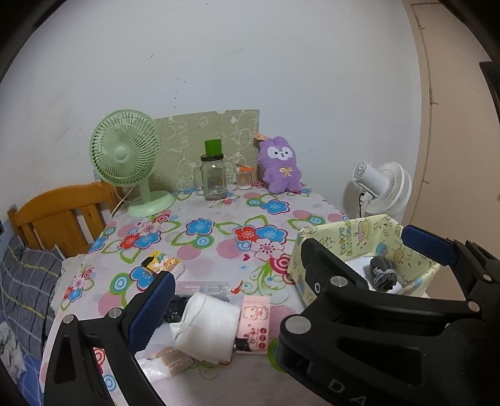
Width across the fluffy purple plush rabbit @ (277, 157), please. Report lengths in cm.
That'd be about 11.8cm.
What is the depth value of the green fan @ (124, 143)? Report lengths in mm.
Roughly 372mm.
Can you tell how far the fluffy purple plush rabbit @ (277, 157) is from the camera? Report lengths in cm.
Maybe 61.9cm.
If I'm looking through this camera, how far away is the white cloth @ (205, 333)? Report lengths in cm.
The depth is 19.5cm.
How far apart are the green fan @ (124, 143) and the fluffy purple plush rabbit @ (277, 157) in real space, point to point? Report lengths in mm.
It comes to 470mm.
